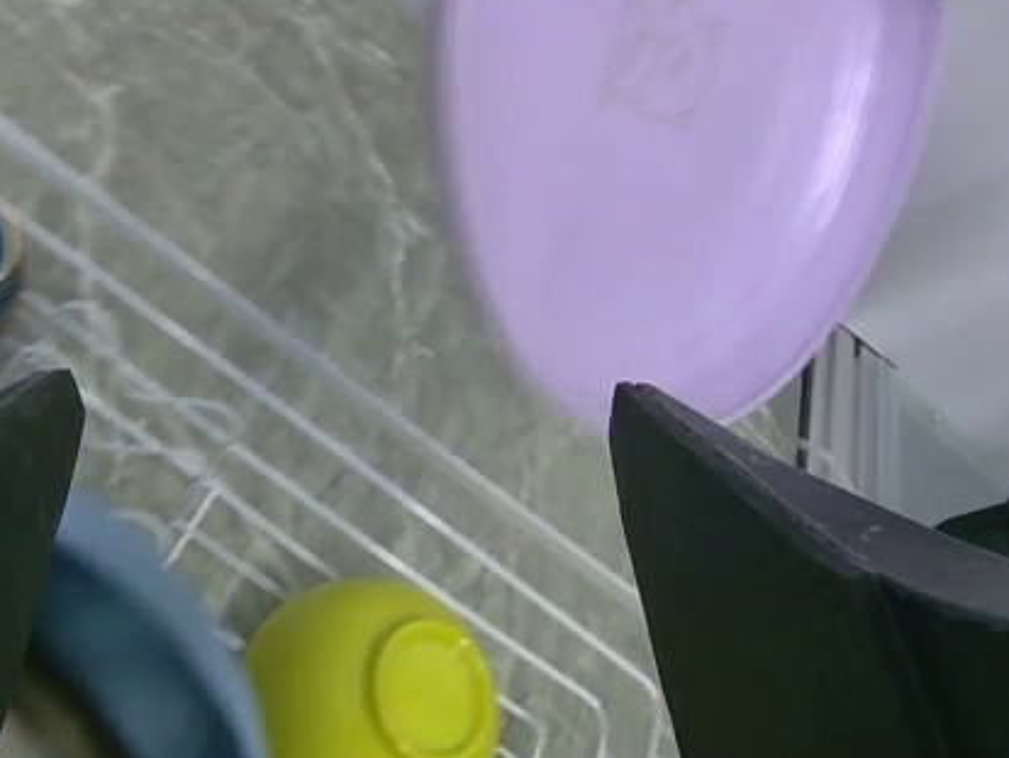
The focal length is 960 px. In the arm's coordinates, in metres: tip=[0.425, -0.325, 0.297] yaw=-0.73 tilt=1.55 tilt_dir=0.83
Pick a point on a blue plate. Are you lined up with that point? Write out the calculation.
Blue plate: pixel (125, 634)
Where the gripper would land, going straight down: (170, 576)
Error right in the image ≈ -0.007 m
Error up in the image ≈ -0.014 m
Image right, in the arm's axes = (cos(yaw), sin(yaw)) = (cos(-0.73), sin(-0.73)) = (0.745, -0.667)
Image up, in the arm's axes = (-sin(yaw), cos(yaw)) = (0.667, 0.745)
Move = error right × image right + error up × image up = -0.007 × (0.745, -0.667) + (-0.014) × (0.667, 0.745) = (-0.015, -0.006) m
Goal = tip + move = (0.425, -0.325) + (-0.015, -0.006) = (0.410, -0.331) m
Distance to move = √((-0.015)² + (-0.006)²) = 0.016 m
Lined up (within 0.02 m)? 0.016 < 0.02, so yes
